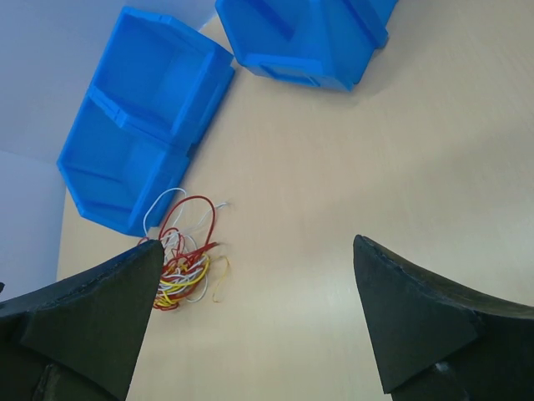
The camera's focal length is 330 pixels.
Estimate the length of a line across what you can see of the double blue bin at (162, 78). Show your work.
True size ~ 29.6 cm
Edges: (95, 220), (185, 26)
Size in the image = sqrt((185 - 95)**2 + (220 - 26)**2) = 214 px
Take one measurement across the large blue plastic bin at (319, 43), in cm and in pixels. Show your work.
True size ~ 16.6 cm
Edges: (232, 45), (383, 45)
Size in the image = 383 - 232 = 151 px
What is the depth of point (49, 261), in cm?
83.0
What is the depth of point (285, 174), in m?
0.383
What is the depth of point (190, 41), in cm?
46.0
